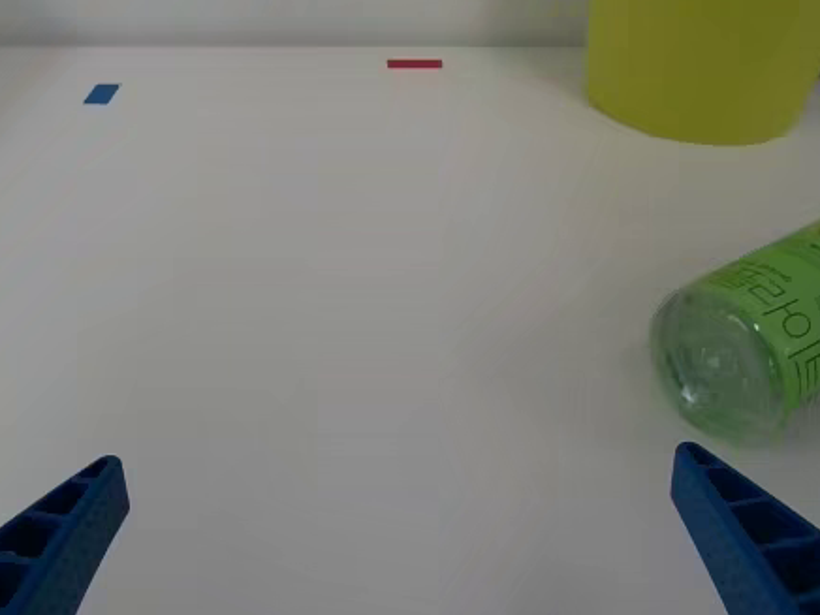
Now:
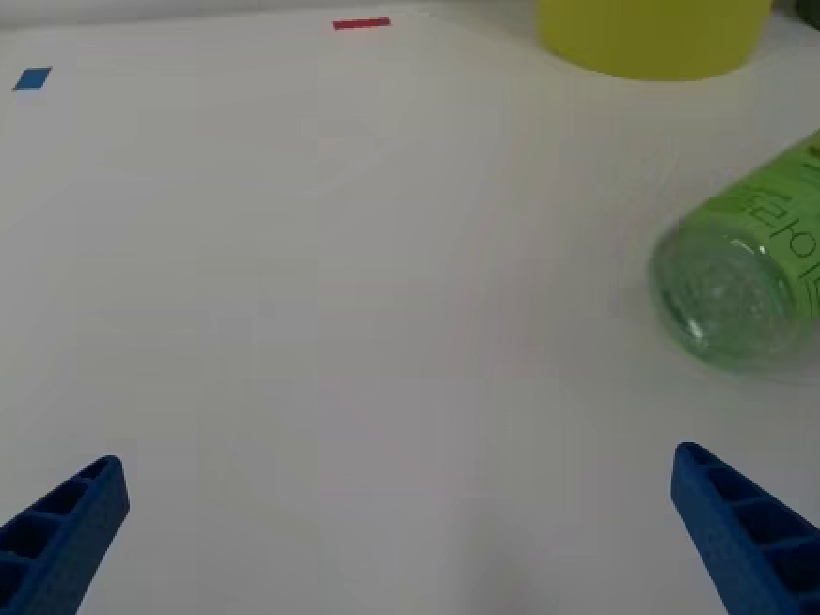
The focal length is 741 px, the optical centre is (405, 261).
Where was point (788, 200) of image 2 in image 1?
[788, 280]
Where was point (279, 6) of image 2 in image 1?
[338, 41]
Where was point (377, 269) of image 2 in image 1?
[393, 306]
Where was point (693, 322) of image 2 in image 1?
[686, 388]
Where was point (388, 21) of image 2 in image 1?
[440, 64]
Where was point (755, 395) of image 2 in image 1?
[742, 467]
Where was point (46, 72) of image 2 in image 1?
[114, 88]
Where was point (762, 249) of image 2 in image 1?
[756, 326]
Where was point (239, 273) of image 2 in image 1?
[265, 297]
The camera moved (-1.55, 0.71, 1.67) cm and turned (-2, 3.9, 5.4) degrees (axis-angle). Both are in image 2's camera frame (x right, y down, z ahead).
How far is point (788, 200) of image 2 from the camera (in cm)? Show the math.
Same point in image 1: (788, 280)
Lens distortion: small
With the camera's turn undone = (788, 280) rotated by (2, -3.9, -5.4) degrees = (725, 221)
Disparity in x = 725 - 788 = -63 px
Pixels from centre = 725 - 405 = 320 px
Depth = (focal length · move right - pixels from centre · move ahead) / disparity = (741 · (-1.55) - 320 · 1.67) / (-63) = (-1148.55 - 534.4) / (-63) = -1682.95 / (-63) = 26.7 cm
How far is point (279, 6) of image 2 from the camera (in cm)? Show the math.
Same point in image 1: (338, 41)
Lens distortion: small
With the camera's turn undone = (338, 41) rotated by (2, -3.9, -5.4) degrees = (264, 20)
Disparity in x = 264 - 279 = -15 px
Pixels from centre = 264 - 405 = -141 px
Depth = (focal length · move right - pixels from centre · move ahead) / disparity = (741 · (-1.55) - (-141) · 1.67) / (-15) = (-1148.55 - (-235.47)) / (-15) = -913.08 / (-15) = 60.9 cm
